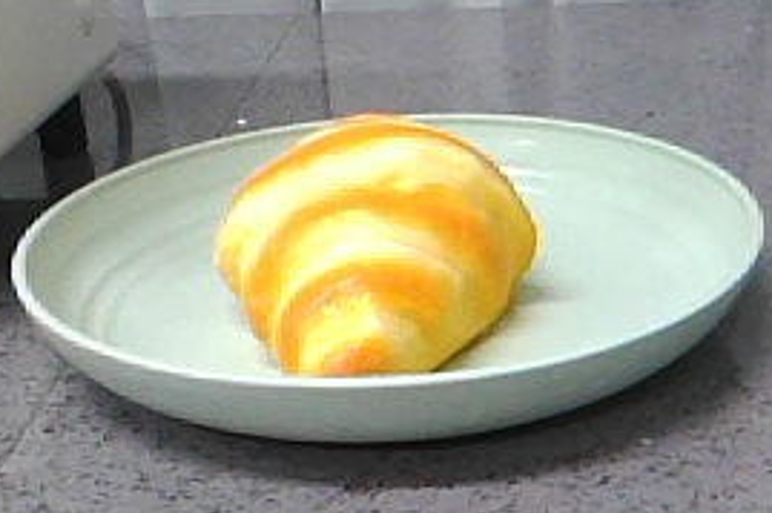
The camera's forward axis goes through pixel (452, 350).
position of the bread wrt camera, x right, y forward, z up, units inches?

(-0.7, 13.3, 1.0)

